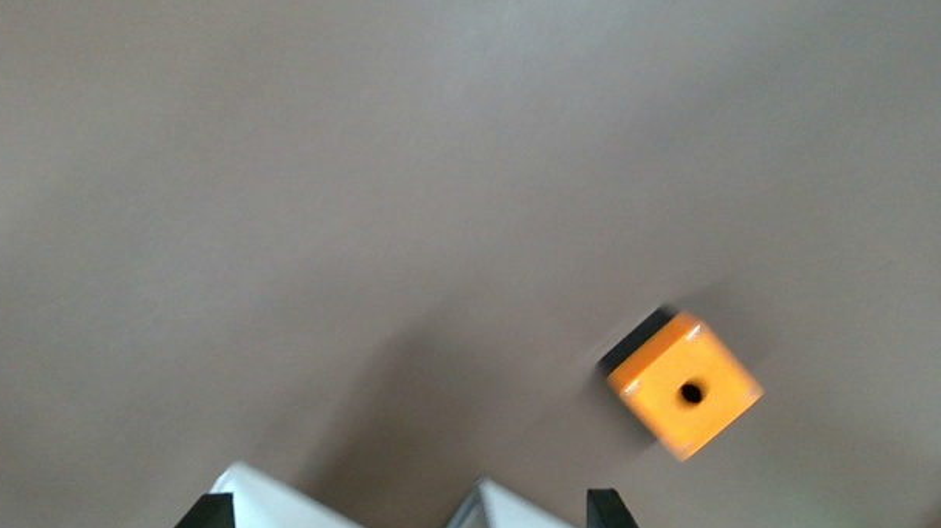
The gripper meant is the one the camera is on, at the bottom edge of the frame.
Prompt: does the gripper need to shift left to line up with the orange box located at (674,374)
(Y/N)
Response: N

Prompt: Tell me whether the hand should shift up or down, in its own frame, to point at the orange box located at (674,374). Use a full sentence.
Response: In the gripper's frame, the vertical direction toward the orange box located at (674,374) is down.

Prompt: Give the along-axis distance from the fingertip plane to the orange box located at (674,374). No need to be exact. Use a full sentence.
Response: The gripper's remaining advance to be level with the orange box located at (674,374) is 26 centimetres.

